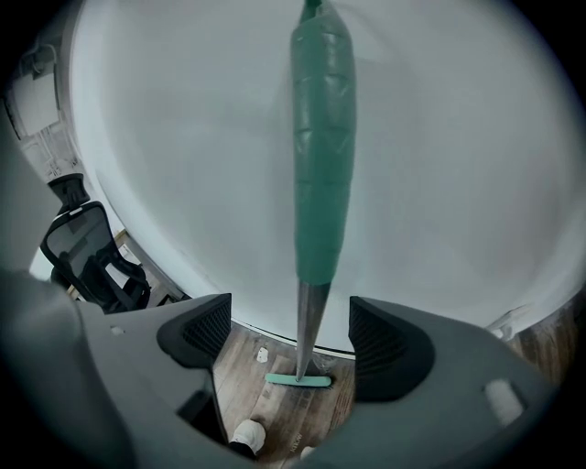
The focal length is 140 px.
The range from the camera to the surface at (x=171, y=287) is 90 centimeters.
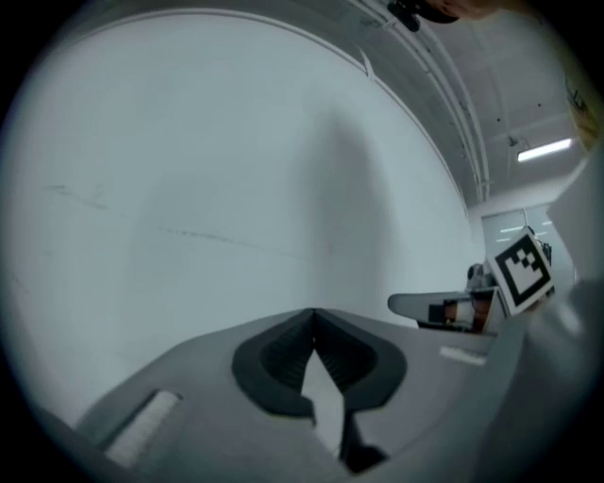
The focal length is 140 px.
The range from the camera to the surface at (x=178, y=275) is 12 centimeters.
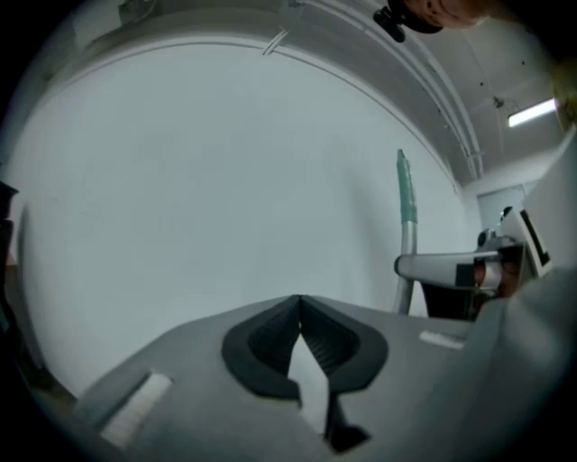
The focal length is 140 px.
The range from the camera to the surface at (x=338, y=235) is 37 centimeters.
